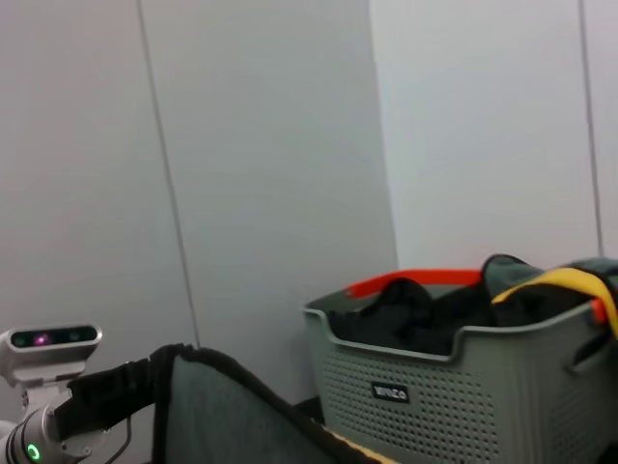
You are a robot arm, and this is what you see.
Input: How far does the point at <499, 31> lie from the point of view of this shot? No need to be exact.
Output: Approximately 32 in.
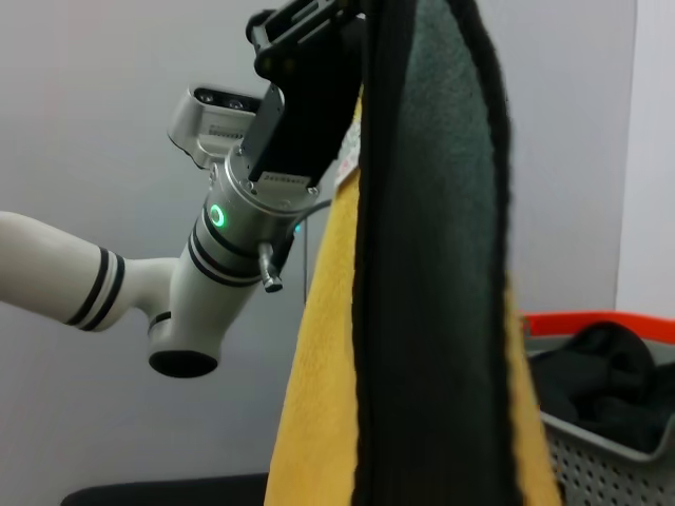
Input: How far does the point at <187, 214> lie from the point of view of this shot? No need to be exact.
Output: Approximately 27 in.
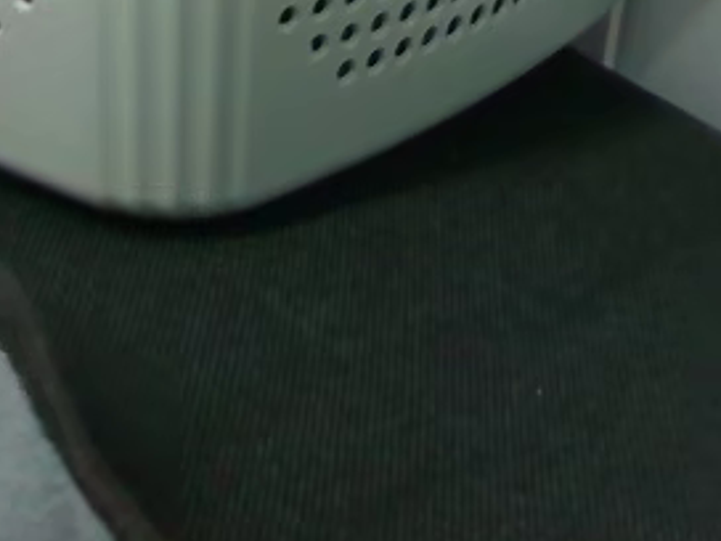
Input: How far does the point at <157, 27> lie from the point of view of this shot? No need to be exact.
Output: Approximately 14 in.
